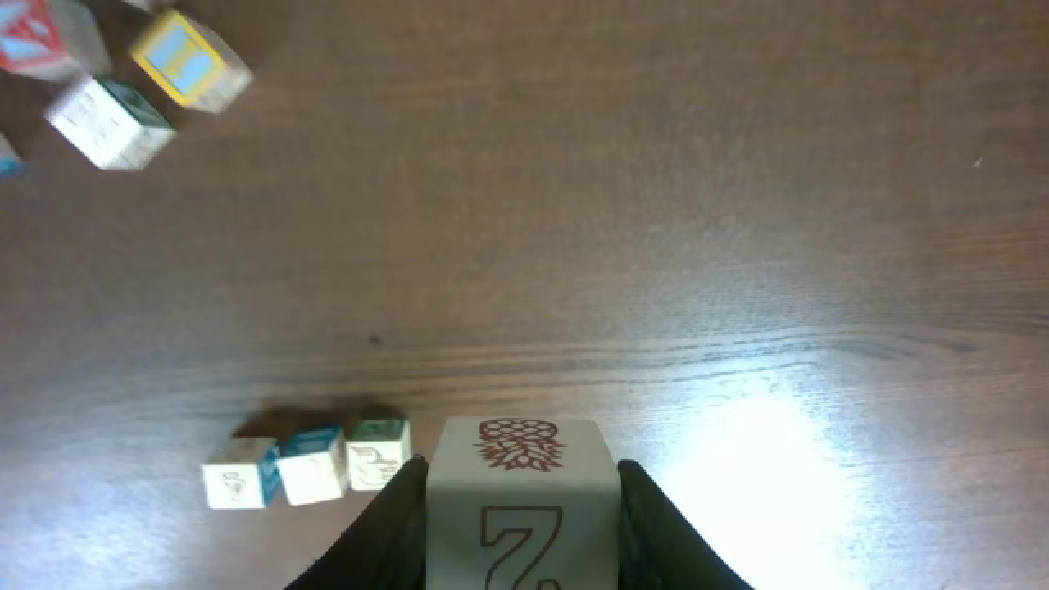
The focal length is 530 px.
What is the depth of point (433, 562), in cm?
8.1
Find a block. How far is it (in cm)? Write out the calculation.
Position in the image: (522, 481)
Opposite edges: (426, 503), (618, 503)
Apparent size = 618 - 426 = 192 px
Real size: about 2.9 cm
Distance from the camera = focal length * real size / apparent size = 530 * 2.9 / 192 = 8.0 cm
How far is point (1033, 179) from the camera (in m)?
0.31
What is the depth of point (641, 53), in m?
0.28
